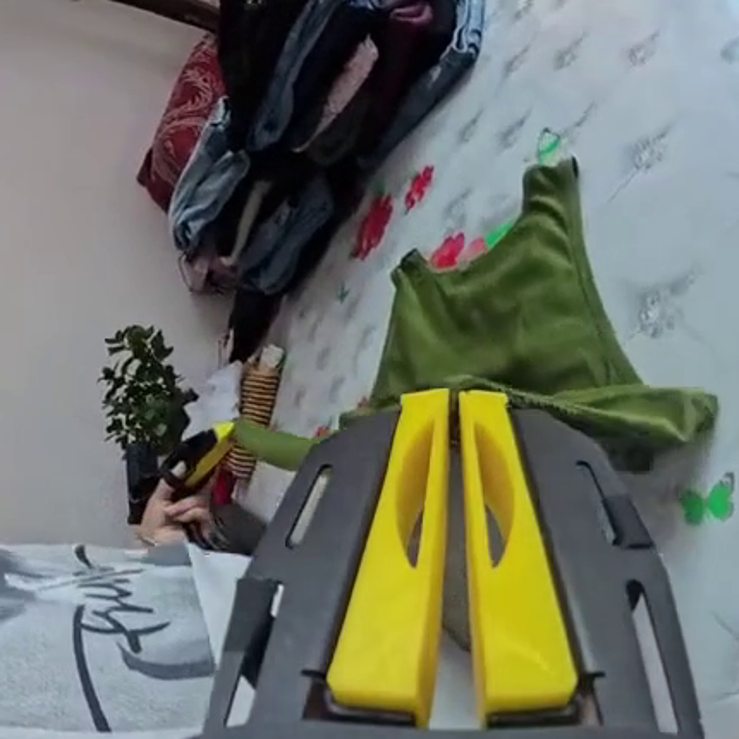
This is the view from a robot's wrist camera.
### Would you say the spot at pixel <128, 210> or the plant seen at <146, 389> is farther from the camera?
The spot at pixel <128, 210>, it's more distant.

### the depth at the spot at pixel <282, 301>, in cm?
The spot at pixel <282, 301> sits about 121 cm away.

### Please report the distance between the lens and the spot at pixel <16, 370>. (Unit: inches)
I'd say 59 in.

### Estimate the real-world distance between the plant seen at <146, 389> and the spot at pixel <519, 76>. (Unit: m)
roughly 1.18 m

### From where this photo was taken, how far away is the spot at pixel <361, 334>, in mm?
Around 684 mm.

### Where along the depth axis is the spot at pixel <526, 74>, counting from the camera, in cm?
Its depth is about 48 cm.

